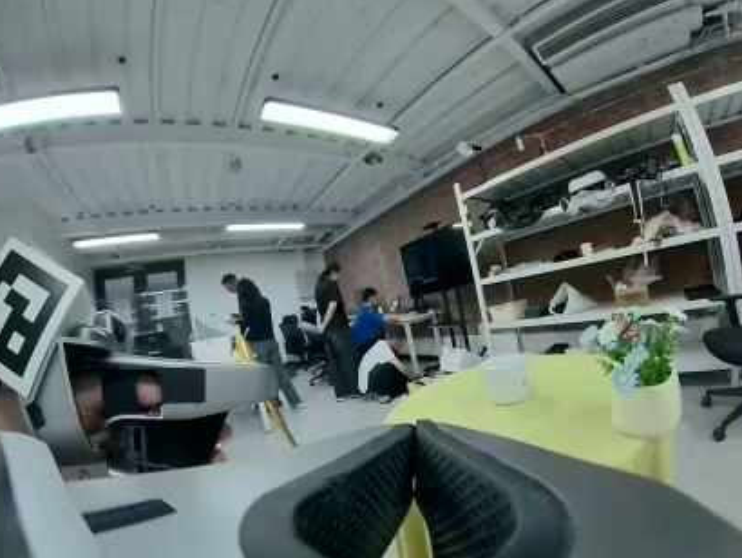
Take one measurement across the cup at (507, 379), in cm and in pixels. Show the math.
Physical size ≈ 10.4 cm
Opposite edges: (482, 382), (527, 377)
Size in the image = √((527 - 482)² + (382 - 377)²) = 45 px
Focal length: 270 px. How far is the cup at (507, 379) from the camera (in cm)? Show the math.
Distance from the camera = focal length × physical size / size in the image = 270 × 10.4 / 45 = 62.4 cm
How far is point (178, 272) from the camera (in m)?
5.024
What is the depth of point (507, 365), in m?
0.609
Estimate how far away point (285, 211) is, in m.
4.726
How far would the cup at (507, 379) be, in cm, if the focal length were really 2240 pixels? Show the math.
Distance from the camera = focal length × physical size / size in the image = 2240 × 10.4 / 45 = 517.7 cm
